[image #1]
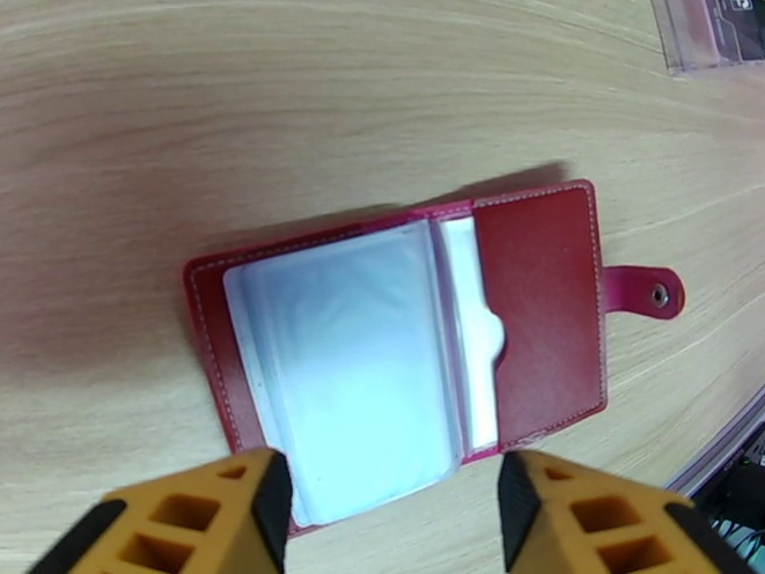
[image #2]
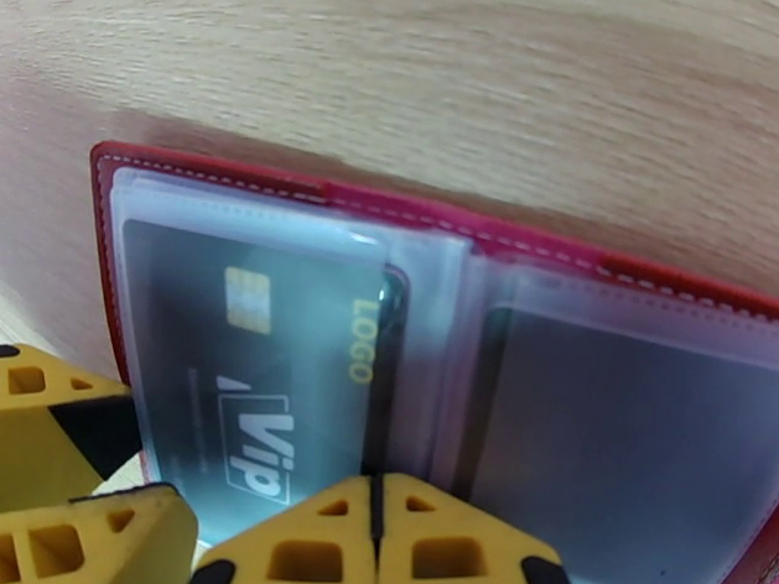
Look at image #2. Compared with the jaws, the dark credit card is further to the left in the image.
